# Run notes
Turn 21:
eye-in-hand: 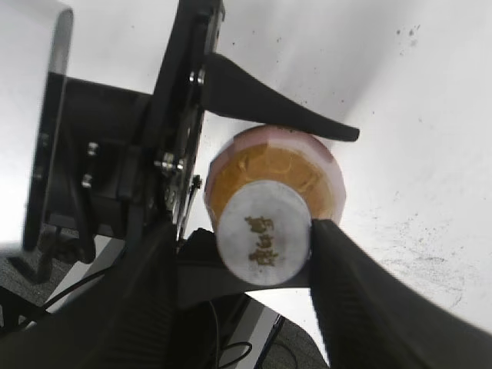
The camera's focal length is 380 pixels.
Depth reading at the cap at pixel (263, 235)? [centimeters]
11.1 cm
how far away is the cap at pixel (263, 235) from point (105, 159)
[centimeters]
6.2 cm
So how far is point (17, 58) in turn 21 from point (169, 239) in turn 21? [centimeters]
5.8 cm
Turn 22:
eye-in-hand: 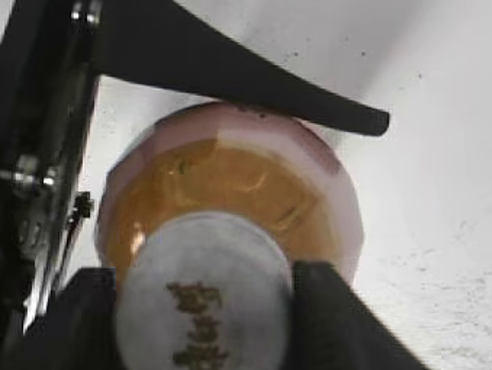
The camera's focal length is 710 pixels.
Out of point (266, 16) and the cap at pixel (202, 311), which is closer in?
The cap at pixel (202, 311)
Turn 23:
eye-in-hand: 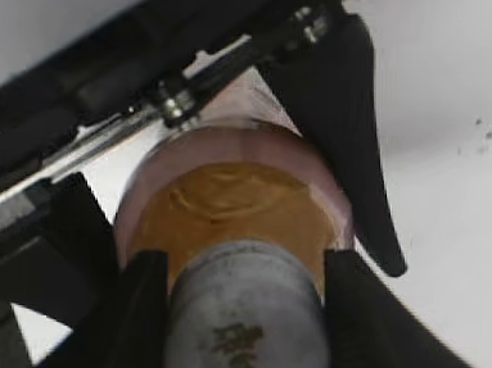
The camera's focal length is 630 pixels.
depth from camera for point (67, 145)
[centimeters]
14.0 cm
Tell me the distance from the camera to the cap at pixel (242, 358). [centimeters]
9.8 cm
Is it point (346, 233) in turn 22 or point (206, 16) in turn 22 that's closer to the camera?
Point (346, 233) in turn 22
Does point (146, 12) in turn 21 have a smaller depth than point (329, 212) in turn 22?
No
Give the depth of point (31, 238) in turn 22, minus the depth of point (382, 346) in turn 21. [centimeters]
9.0 cm
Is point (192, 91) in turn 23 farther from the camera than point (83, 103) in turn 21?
No
